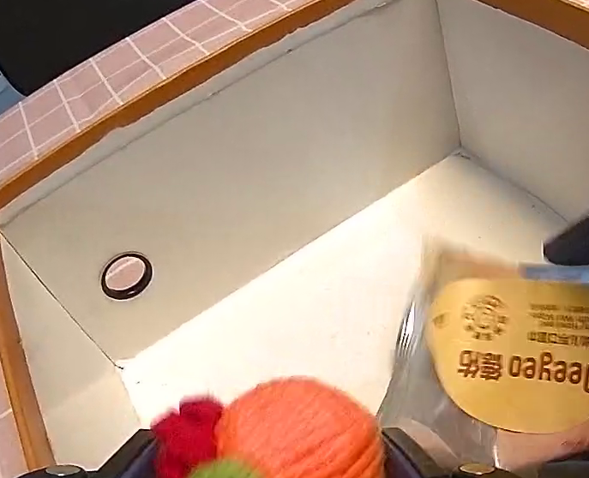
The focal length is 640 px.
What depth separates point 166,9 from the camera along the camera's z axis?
59.3 centimetres

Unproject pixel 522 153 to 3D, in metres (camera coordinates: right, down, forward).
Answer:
(0.100, -0.038, 0.268)

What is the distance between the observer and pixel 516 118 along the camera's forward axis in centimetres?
25.7

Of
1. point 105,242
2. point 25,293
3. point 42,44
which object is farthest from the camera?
point 42,44

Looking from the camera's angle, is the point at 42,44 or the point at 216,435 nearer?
the point at 216,435

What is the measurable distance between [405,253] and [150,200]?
0.367 feet

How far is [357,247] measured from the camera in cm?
29.1

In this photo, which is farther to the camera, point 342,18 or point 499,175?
point 499,175

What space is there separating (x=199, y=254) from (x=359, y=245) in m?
0.07

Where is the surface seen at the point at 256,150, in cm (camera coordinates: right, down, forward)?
(-1.5, -3.7, 26.4)

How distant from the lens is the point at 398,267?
0.28 metres

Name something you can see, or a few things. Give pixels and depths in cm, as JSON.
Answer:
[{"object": "crocheted orange fruit", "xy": [297, 465], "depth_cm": 11.6}, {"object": "box", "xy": [447, 62], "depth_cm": 27.8}]

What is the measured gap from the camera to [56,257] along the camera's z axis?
24.7 centimetres

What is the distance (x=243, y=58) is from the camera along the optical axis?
23.9 centimetres

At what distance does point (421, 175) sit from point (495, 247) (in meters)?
0.06

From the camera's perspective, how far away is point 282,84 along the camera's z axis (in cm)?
25.3

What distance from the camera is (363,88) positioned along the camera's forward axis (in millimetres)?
270

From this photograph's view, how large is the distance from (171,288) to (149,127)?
0.08 meters
